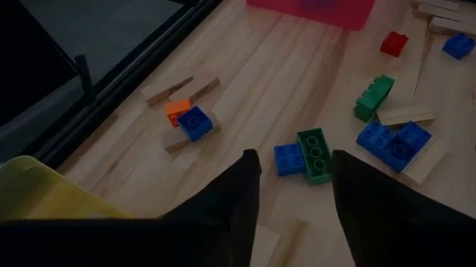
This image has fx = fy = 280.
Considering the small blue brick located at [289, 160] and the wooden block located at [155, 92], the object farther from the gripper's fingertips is the wooden block.
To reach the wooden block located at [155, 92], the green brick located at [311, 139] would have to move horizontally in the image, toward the left.
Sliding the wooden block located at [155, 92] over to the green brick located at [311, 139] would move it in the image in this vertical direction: down.
